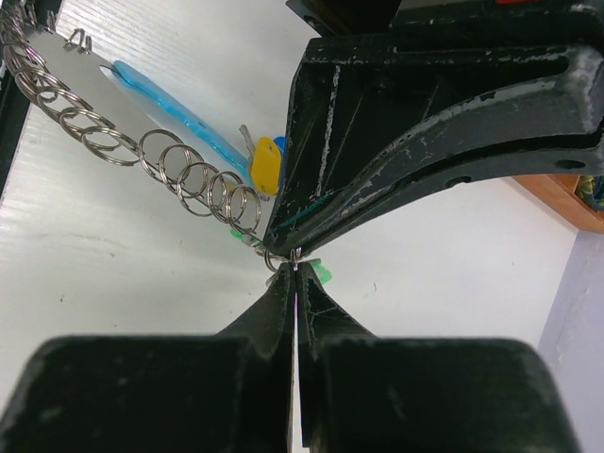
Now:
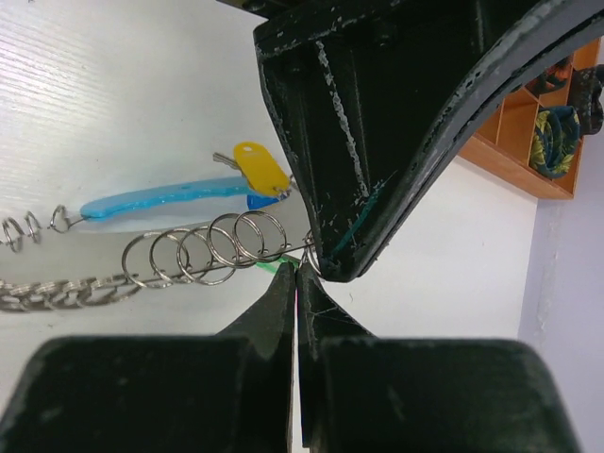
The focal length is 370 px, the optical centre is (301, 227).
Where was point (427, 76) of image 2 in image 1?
moved
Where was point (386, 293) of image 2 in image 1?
[409, 292]
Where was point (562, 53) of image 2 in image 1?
moved
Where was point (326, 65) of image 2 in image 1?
moved
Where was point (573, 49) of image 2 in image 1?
moved
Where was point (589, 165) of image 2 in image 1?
out of view
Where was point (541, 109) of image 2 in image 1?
hidden
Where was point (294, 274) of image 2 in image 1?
on the gripper
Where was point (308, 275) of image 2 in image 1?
on the gripper
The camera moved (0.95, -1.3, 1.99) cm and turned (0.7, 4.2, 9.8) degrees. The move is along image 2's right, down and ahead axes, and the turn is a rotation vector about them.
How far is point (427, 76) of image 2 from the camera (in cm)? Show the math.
Same point in image 1: it moved, so can't triangulate
Depth ≈ 9.6 cm
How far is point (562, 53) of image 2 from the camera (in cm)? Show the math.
Same point in image 1: it moved, so can't triangulate
Depth ≈ 9.8 cm
